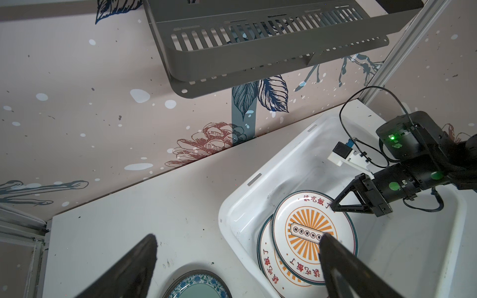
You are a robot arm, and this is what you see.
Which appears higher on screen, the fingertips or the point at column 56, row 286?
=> the fingertips
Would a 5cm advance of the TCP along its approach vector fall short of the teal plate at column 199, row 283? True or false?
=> true
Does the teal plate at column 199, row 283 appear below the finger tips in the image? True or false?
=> true
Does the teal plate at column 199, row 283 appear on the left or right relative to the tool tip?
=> left
